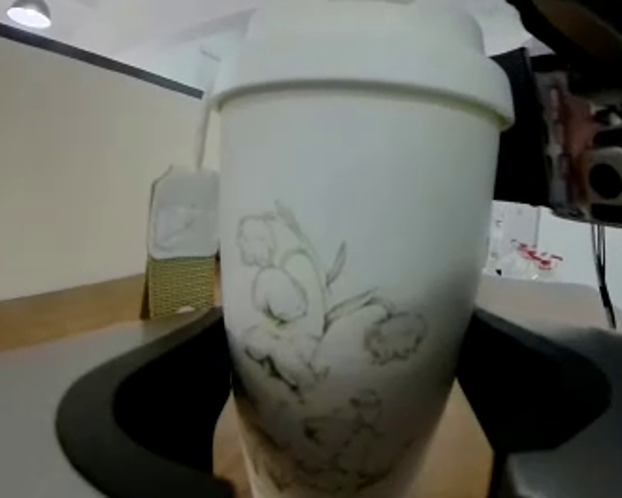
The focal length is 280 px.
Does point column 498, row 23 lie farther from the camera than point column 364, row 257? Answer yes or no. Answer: yes
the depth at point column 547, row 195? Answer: 125 millimetres or so.
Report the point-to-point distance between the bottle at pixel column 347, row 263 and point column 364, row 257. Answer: About 4 millimetres apart.
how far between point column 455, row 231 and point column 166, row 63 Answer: Looks like 3600 millimetres.
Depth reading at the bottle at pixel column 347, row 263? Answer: Looks like 70 millimetres.
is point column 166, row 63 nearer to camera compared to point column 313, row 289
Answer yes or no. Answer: no
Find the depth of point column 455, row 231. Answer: Roughly 71 millimetres.
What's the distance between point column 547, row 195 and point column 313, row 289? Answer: The distance is about 144 millimetres.
